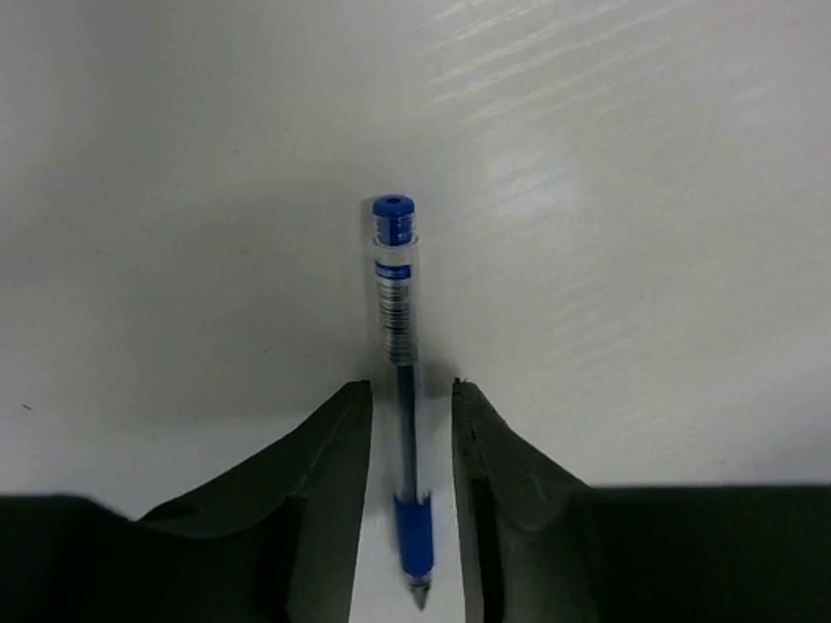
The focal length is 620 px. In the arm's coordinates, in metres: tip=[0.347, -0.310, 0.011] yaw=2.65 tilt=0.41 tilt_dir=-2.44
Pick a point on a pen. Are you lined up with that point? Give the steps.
Pen: pixel (393, 212)
Where the gripper would land: (405, 392)
Error right in the image: about -0.001 m
Error up in the image: about 0.047 m
Image right, in the arm's axes = (cos(yaw), sin(yaw)) = (cos(2.65), sin(2.65)) = (-0.882, 0.472)
Image up, in the arm's axes = (-sin(yaw), cos(yaw)) = (-0.472, -0.882)
Move = error right * image right + error up * image up = -0.001 * (-0.882, 0.472) + 0.047 * (-0.472, -0.882) = (-0.021, -0.042) m
Target = tip + move = (0.347, -0.310) + (-0.021, -0.042) = (0.326, -0.352) m
Distance to move = sqrt((-0.021)^2 + (-0.042)^2) = 0.047 m
Lined up (within 0.02 m)? 0.047 >= 0.02, so no
